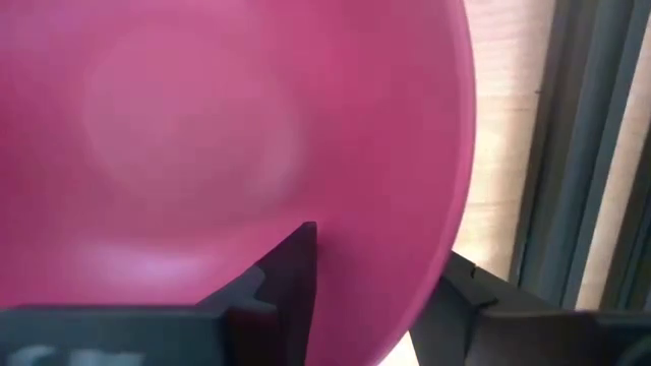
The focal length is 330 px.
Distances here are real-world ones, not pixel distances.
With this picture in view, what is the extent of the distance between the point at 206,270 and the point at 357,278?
0.237ft

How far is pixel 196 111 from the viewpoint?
0.400 ft

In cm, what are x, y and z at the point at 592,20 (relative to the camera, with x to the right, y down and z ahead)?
(9.0, -5.4, 10.9)

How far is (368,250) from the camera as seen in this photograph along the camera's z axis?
0.087 meters

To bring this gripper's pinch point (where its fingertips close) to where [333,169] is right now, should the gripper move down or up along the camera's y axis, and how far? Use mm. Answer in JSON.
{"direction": "up", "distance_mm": 23}

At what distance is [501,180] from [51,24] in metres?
0.171

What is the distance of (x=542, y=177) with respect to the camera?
0.419 ft

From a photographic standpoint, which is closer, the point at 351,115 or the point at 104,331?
the point at 104,331

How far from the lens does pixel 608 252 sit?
14.0 cm

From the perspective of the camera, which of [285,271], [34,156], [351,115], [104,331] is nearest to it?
[104,331]

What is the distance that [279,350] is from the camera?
0.054 m

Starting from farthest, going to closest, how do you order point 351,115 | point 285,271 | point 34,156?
point 34,156 → point 351,115 → point 285,271

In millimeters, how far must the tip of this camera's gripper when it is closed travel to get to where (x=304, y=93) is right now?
52

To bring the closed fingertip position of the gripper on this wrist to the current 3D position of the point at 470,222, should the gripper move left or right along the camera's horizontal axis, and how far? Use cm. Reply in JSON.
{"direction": "right", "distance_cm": 4.9}

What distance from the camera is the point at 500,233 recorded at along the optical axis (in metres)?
0.135

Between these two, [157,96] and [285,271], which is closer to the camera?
[285,271]

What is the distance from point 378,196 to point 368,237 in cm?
1.1

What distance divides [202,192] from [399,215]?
0.274 feet

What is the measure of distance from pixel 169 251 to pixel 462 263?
0.112 m

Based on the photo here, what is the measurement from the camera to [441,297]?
0.071 metres

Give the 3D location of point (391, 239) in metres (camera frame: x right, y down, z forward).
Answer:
(0.016, 0.014, 0.080)

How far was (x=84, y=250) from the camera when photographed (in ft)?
0.425

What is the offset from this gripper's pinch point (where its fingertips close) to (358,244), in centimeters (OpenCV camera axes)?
(-0.1, -0.1, -1.8)

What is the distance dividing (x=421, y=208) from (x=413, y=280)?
1.5 cm

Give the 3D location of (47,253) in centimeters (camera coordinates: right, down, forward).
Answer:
(-10.6, 2.7, 12.5)

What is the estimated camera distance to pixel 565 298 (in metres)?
0.131

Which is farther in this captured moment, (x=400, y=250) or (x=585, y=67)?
(x=585, y=67)
